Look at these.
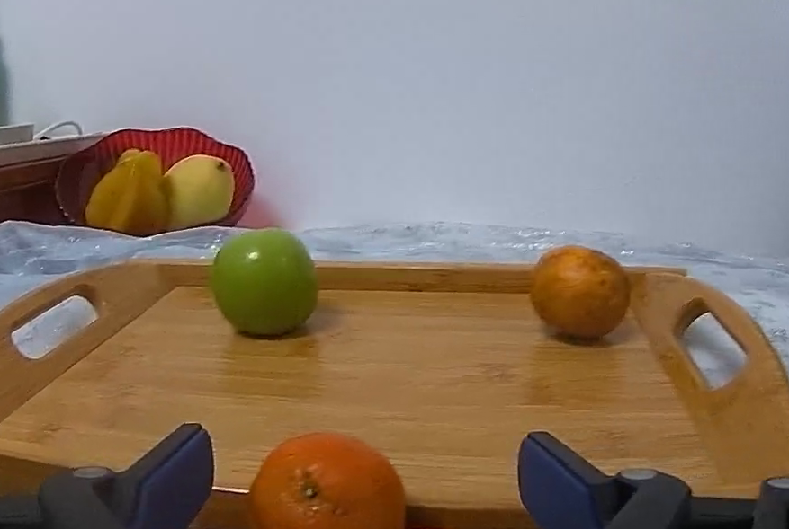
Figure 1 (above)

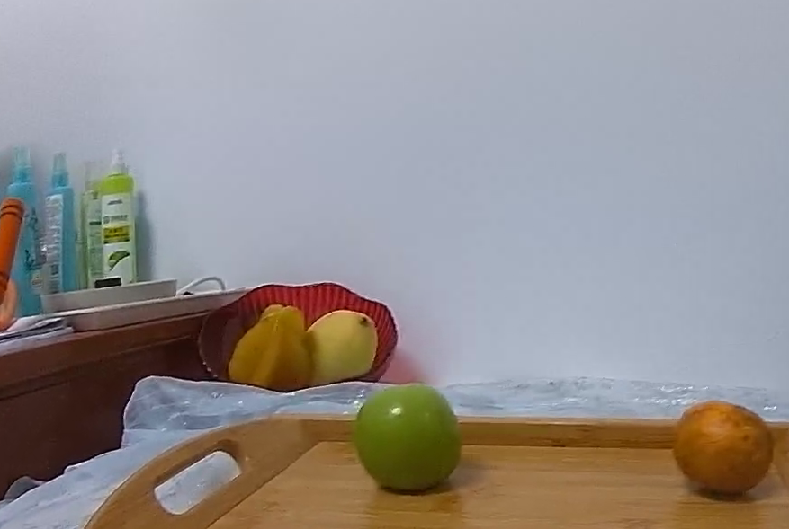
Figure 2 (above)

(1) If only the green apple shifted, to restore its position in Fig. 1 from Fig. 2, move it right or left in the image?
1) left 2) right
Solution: 1
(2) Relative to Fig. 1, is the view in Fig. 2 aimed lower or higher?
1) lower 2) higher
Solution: 2
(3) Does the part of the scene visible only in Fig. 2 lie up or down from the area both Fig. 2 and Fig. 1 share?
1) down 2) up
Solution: 2
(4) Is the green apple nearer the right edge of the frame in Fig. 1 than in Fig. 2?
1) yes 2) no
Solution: 2
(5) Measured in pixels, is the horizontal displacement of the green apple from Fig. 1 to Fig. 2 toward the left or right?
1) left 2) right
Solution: 2
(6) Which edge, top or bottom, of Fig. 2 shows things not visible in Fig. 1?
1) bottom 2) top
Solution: 2
